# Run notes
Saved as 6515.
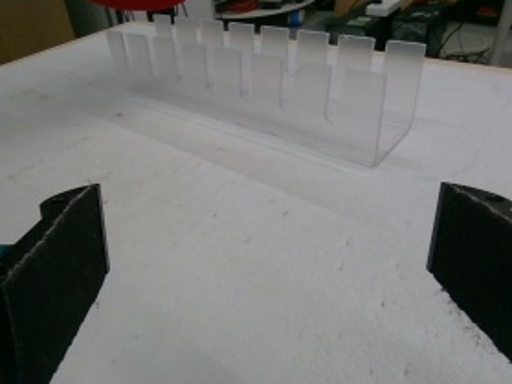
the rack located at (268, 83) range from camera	296 mm.
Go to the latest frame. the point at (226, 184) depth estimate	277 mm.
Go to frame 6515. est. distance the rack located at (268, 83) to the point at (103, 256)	224 mm.
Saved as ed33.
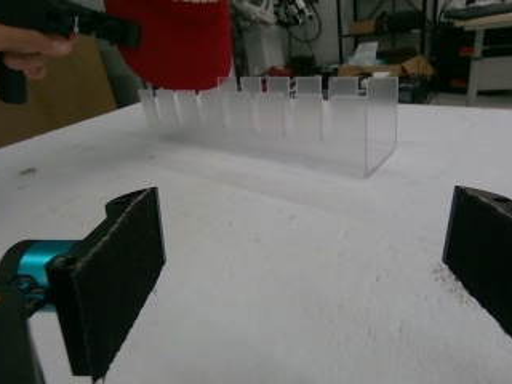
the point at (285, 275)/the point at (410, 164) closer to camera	The point at (285, 275).
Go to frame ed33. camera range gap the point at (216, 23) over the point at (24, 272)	289 mm.
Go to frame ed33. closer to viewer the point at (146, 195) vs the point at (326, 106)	The point at (146, 195).
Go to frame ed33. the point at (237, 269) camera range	207 mm.
